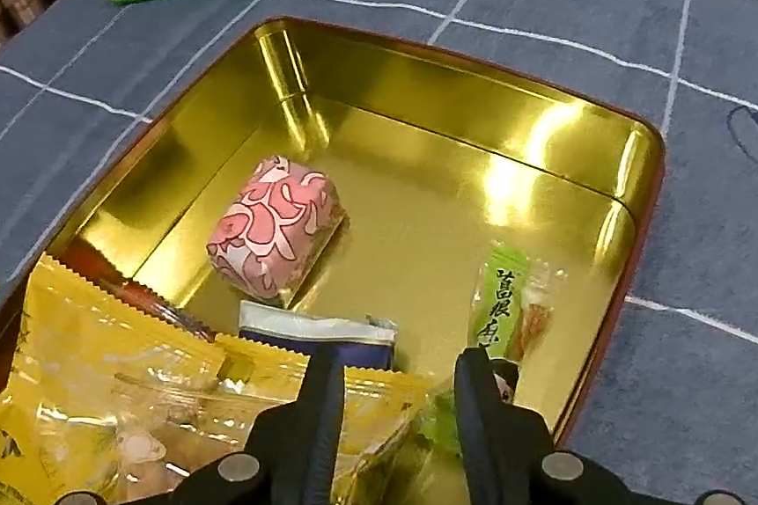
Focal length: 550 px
[INFO] distance from camera to the pink floral wrapped snack located at (277, 227): 189 millimeters
[INFO] shallower of the green stick snack located at (511, 302) and the yellow bag: The yellow bag
[INFO] grip width for the pink floral wrapped snack located at (277, 227): 38 millimeters
